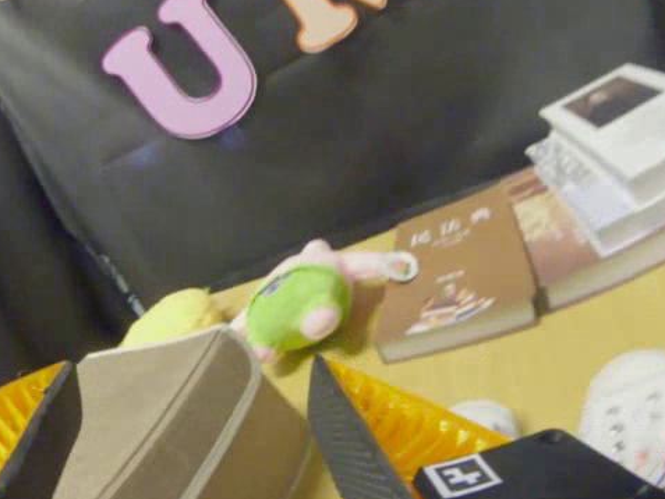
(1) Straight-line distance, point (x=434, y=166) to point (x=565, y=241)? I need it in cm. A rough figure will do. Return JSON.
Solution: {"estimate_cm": 41}
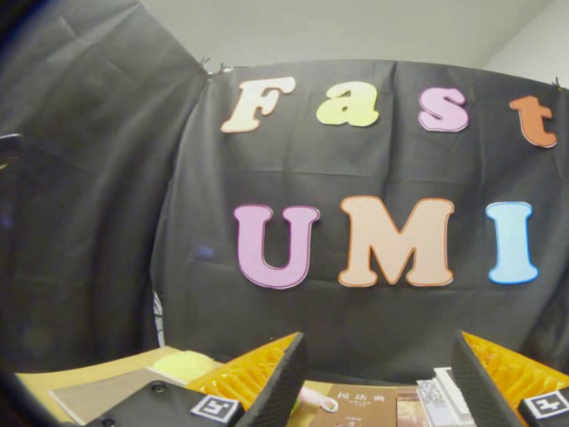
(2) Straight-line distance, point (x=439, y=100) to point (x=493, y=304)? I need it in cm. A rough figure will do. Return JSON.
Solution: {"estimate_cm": 87}
